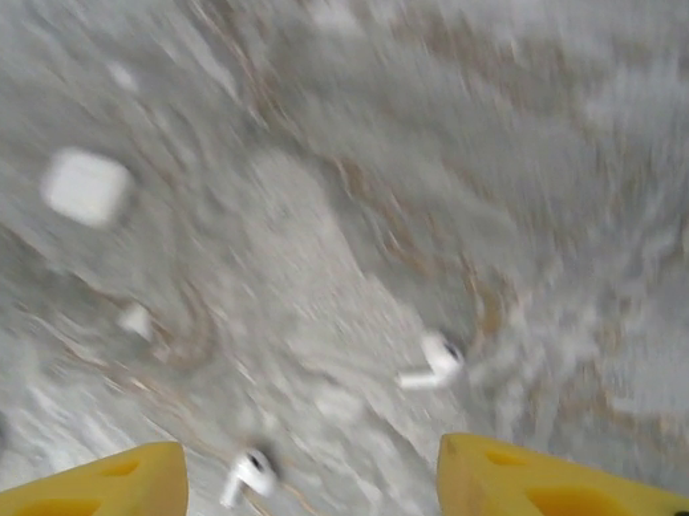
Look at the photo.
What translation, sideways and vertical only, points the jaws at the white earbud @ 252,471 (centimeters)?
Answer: The end effector points straight at the white earbud @ 252,471 after shifting 2.6 centimeters to the left and 12.5 centimeters down.
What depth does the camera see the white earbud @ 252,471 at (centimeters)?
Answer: The picture puts the white earbud @ 252,471 at a depth of 25.0 centimeters.
